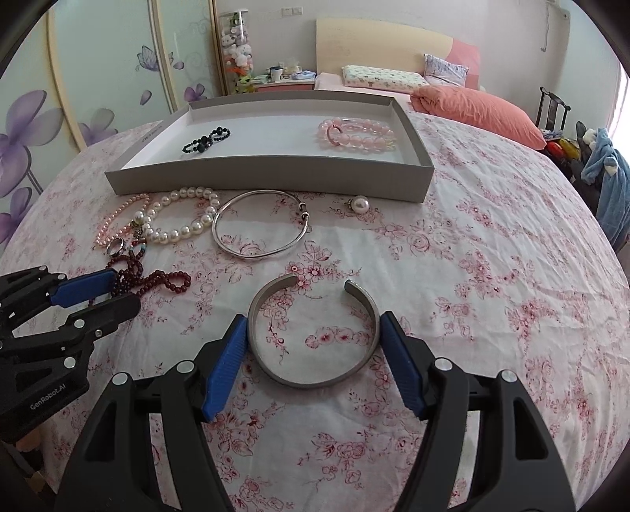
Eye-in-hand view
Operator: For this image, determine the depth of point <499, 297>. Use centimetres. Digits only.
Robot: 12.6
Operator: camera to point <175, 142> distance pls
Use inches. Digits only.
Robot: 10.7
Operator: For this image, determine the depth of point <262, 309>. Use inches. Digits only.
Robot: 5.0
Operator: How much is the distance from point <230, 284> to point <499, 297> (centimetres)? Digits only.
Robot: 17.4
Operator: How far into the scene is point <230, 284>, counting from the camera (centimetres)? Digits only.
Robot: 13.8
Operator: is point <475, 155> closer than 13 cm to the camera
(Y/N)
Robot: N
